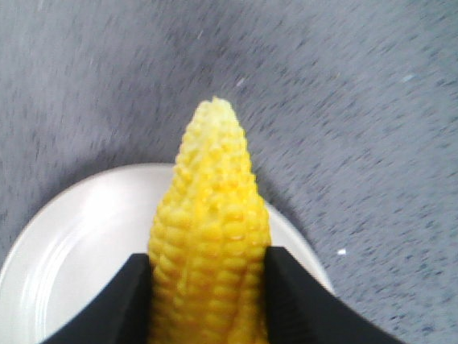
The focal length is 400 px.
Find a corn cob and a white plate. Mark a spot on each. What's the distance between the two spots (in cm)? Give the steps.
Corn cob: pixel (210, 234), depth ~ 10.5 cm
White plate: pixel (72, 247), depth ~ 24.6 cm
Difference across the image ~ 8.9 cm
Depth difference = 24.6 - 10.5 = 14.1 cm
Total distance = sqrt(difference across the image**2 + depth difference**2) = sqrt(8.9**2 + 14.1**2) = 16.7 cm
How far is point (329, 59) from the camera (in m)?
0.25
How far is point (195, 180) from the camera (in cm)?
10.9
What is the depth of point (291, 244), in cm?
20.8
